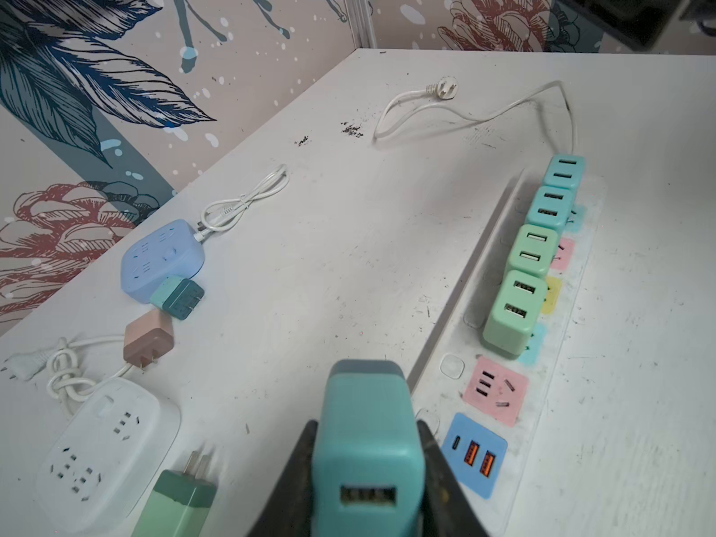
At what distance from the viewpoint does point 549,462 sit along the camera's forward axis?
20.2 cm

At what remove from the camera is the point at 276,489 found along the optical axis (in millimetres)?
69

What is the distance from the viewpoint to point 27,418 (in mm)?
345

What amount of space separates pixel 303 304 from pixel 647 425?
29.2 cm

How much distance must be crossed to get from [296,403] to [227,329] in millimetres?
124

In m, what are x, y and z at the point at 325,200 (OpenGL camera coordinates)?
(-0.046, 0.091, -0.427)

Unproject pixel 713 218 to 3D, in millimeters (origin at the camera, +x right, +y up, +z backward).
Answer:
(322, 43, -264)

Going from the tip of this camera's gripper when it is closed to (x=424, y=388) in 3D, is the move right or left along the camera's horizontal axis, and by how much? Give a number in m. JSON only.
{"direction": "right", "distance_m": 0.047}

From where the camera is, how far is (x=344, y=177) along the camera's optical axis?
446mm

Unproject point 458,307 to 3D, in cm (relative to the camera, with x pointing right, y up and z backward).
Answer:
(8.3, -3.0, -24.9)

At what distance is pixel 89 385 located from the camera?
1.122ft

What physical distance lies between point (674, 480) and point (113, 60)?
746 millimetres

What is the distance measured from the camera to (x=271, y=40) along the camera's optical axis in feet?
2.009

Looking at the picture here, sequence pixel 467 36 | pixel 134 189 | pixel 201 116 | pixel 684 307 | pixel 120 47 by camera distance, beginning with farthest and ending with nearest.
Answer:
pixel 467 36
pixel 201 116
pixel 134 189
pixel 120 47
pixel 684 307

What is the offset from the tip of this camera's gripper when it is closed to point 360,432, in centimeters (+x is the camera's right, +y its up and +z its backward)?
(-0.1, 1.3, 2.4)

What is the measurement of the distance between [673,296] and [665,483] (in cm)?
13.4

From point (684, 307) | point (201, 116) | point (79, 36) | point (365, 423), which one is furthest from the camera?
point (201, 116)

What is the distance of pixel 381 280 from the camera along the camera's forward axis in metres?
0.323

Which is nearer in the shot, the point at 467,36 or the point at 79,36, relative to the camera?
the point at 79,36

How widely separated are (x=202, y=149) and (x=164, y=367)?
1.349 ft

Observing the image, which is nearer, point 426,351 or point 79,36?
point 426,351

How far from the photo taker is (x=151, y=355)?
33.6 cm

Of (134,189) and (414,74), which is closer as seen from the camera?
(134,189)

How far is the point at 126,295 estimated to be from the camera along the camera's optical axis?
1.386 ft

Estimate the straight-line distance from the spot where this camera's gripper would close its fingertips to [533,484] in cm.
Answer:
17.5

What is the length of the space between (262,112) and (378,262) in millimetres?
491

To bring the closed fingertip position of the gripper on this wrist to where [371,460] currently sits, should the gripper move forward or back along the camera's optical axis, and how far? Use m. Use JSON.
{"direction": "back", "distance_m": 0.027}
